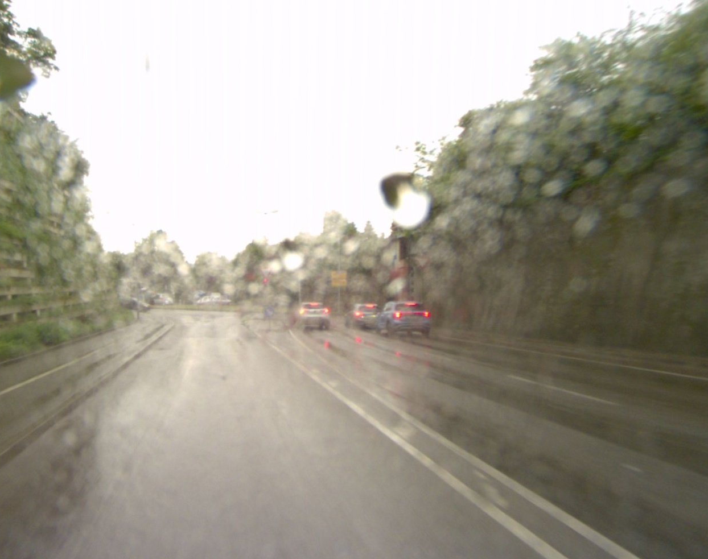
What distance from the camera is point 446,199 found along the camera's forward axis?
2681 cm

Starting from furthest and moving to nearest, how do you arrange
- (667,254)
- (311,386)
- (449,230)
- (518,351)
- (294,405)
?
1. (449,230)
2. (518,351)
3. (667,254)
4. (311,386)
5. (294,405)

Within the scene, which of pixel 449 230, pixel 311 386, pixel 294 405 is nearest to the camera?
pixel 294 405

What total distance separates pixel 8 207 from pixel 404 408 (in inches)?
625

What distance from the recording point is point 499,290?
23.3 meters

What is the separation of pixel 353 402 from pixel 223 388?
107 inches

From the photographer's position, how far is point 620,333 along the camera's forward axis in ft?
52.7

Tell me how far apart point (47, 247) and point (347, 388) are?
48.8 feet

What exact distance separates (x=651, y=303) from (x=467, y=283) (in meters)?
11.6

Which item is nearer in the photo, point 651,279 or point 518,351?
point 651,279

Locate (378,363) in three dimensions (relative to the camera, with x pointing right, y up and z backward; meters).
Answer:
(0.44, -2.19, -13.97)

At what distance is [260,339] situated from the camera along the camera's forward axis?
21689 mm

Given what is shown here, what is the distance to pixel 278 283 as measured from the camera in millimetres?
63422

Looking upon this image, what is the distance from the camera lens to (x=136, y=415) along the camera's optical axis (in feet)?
23.6

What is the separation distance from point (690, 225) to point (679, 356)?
10.3 ft

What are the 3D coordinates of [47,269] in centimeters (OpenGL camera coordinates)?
(-1170, 48, -1759)

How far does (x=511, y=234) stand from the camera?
23583mm

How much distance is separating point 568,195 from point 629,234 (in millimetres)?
3716

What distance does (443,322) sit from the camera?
2845 centimetres

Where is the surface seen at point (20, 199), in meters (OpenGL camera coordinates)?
(-12.75, 3.19, -17.52)

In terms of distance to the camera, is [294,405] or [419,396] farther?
[419,396]

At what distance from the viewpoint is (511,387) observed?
10450 mm

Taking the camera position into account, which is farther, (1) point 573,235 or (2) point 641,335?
(1) point 573,235
